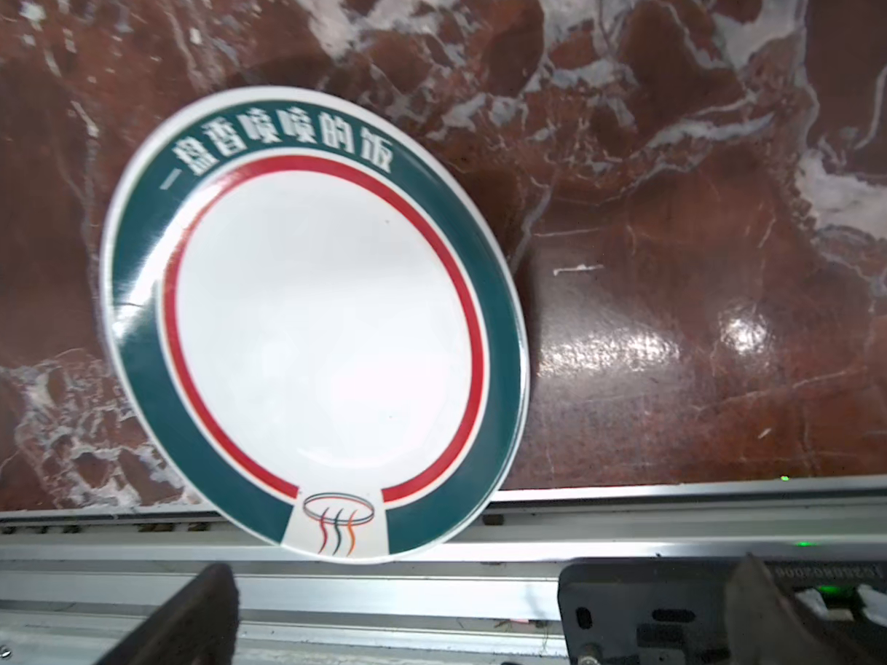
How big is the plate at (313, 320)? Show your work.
Physical size: about 18.1 cm
Edges: (175, 115), (454, 533)
Apparent size = sqrt((454 - 175)^2 + (533 - 115)^2) = 503 px
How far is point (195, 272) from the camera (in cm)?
21.1
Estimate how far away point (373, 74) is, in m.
0.176
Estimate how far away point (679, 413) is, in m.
0.182
